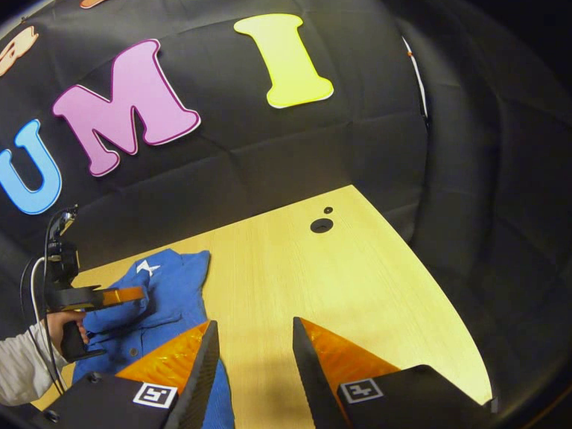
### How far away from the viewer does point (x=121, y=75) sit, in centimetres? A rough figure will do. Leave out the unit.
38

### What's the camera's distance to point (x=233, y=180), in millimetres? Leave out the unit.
620

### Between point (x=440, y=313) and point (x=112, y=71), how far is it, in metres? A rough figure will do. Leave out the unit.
0.88

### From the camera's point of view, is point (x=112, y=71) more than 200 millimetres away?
Yes.

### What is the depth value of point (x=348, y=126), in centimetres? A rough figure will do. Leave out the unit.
57

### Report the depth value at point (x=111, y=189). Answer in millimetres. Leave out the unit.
552

